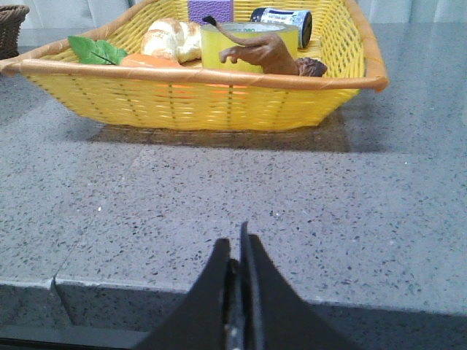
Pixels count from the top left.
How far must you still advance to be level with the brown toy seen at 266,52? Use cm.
23 cm.

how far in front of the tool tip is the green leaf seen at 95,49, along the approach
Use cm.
29 cm.

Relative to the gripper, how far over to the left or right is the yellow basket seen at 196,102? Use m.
0.03 m left.

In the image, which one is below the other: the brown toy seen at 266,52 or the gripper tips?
The gripper tips.

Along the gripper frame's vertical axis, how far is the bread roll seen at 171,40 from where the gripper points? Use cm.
6 cm up.

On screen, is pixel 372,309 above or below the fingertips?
Below.

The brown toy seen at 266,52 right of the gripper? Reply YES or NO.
YES.

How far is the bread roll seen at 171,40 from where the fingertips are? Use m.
0.38 m.

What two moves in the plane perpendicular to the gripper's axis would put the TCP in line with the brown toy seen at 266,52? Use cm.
3 cm right, then 5 cm up.

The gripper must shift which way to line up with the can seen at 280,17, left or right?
Right.

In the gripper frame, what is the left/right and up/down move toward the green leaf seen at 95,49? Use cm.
15 cm left, then 5 cm up.

